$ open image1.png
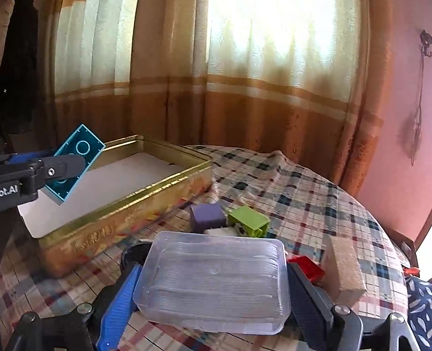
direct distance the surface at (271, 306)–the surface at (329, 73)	789 mm
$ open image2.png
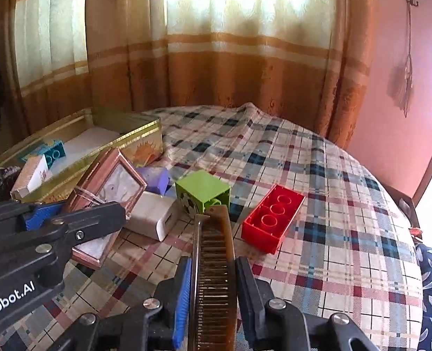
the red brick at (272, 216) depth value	163 mm
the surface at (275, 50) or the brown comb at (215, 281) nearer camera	The brown comb at (215, 281)
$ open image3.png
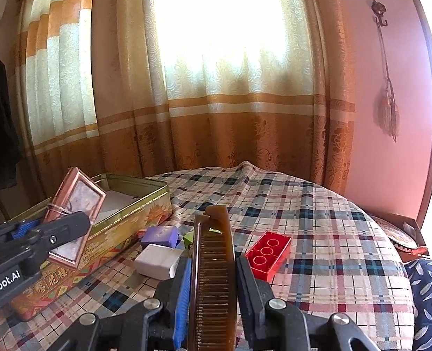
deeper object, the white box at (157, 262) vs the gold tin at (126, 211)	The gold tin
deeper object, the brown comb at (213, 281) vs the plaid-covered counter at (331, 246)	The plaid-covered counter
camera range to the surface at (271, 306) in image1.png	84 mm
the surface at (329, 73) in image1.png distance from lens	625 mm
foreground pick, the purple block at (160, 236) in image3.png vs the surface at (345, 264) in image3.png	The surface at (345, 264) in image3.png
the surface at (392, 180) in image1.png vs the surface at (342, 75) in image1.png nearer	The surface at (342, 75) in image1.png
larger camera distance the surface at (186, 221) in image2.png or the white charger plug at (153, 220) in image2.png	The surface at (186, 221) in image2.png
